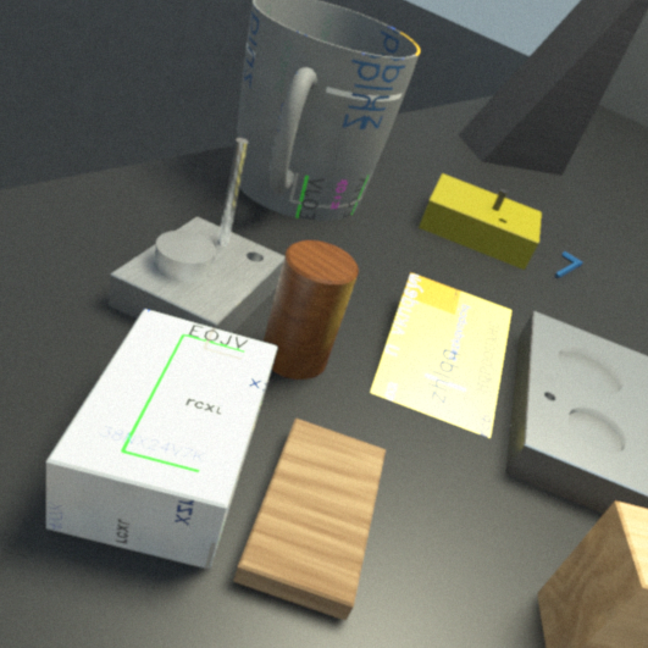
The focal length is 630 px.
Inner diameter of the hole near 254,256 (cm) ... 0.9
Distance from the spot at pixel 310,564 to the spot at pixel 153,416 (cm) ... 6.8
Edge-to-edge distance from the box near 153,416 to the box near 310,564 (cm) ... 0.8
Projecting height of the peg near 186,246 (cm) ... 1.1
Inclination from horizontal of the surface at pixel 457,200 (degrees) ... 0
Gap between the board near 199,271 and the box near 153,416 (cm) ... 2.2
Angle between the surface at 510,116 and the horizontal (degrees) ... 65
